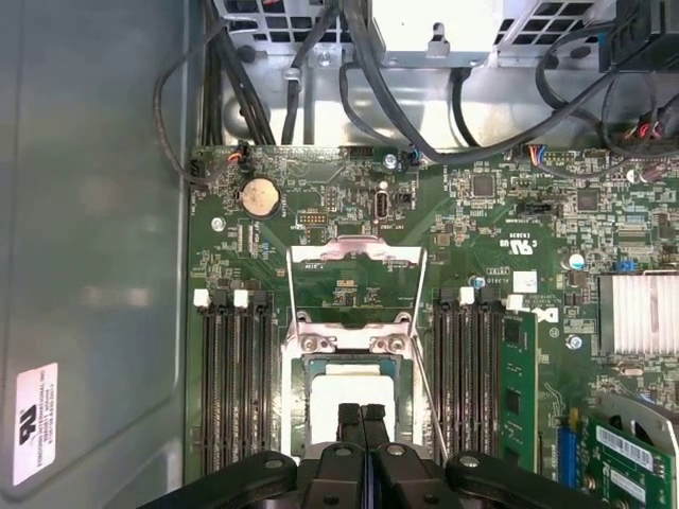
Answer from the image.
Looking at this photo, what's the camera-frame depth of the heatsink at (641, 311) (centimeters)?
21.7 centimeters

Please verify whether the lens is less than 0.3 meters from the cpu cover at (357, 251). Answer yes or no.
yes

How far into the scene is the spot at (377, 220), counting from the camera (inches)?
9.1 inches

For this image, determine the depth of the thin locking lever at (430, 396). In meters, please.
0.223 meters

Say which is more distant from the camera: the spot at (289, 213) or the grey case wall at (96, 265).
the spot at (289, 213)

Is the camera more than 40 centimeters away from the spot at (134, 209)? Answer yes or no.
no

